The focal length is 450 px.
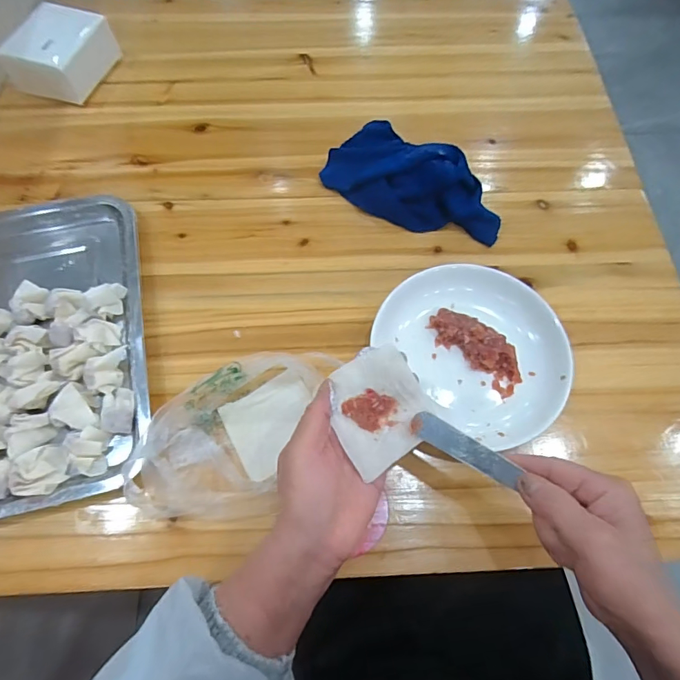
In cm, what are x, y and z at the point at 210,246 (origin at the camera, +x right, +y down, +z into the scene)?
(-13.7, -9.9, 47.9)

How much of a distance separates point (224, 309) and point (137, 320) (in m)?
0.081

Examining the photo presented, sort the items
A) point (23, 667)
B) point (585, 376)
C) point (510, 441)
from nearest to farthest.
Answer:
point (510, 441), point (585, 376), point (23, 667)

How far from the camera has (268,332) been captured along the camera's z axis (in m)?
0.441

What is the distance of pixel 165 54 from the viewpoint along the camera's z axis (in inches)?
23.63

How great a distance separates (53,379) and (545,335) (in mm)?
445

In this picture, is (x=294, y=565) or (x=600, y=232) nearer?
(x=294, y=565)

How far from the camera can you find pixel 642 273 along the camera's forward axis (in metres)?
0.470

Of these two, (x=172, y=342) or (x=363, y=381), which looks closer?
(x=363, y=381)

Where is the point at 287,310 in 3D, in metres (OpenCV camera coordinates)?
(-0.053, -0.030, 0.455)

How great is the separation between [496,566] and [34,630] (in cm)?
59.6

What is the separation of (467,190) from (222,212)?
26.9 centimetres

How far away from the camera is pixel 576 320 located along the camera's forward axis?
1.479ft

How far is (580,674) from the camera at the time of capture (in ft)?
1.506

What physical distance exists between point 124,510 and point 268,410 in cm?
14.1

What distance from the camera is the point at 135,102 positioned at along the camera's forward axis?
21.98 inches

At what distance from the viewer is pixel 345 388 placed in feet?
1.112

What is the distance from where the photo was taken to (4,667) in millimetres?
532

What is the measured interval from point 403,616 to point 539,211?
463 mm

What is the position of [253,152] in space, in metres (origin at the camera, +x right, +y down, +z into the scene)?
(-0.102, -0.221, 0.530)

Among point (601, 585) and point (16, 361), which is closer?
point (601, 585)

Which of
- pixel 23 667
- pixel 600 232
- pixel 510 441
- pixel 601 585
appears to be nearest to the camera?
pixel 601 585

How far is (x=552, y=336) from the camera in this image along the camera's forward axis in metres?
0.408
